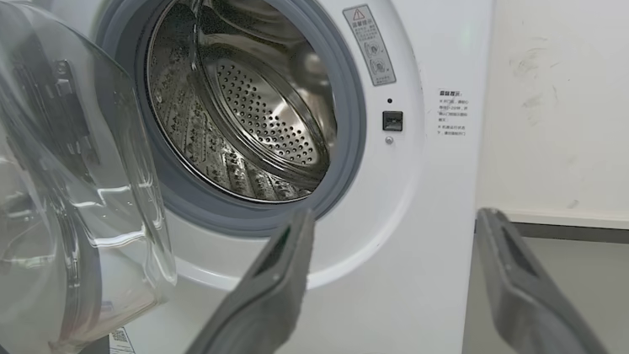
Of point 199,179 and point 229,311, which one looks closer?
point 229,311

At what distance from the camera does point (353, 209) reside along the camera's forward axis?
519 mm

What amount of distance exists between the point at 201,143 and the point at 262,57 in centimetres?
21.1

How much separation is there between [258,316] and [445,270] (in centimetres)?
44.9

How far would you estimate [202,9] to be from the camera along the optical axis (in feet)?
2.882

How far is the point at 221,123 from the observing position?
0.952 metres

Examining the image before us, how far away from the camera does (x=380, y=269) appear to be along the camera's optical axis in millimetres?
521

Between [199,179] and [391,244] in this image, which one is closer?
[391,244]

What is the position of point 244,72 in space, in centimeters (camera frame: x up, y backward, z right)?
(21.6, -91.5, -14.1)

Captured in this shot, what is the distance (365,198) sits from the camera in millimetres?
508

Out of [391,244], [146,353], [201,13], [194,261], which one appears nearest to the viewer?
[391,244]

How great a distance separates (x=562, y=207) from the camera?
38.71 inches

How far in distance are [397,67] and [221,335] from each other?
0.394m

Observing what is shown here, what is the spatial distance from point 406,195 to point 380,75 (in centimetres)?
13.9

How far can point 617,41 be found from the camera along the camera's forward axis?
81.7 cm

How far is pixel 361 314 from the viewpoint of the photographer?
563 millimetres

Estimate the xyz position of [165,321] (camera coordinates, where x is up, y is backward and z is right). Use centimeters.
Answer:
(-22.5, -68.5, -22.9)

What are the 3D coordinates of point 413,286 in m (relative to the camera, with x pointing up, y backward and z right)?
(-0.140, -0.517, 0.124)

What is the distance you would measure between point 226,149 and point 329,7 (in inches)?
21.16

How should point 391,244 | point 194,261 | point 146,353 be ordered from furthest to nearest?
1. point 146,353
2. point 194,261
3. point 391,244

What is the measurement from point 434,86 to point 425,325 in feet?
1.047

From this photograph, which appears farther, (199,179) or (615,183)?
(615,183)

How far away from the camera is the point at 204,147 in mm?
873
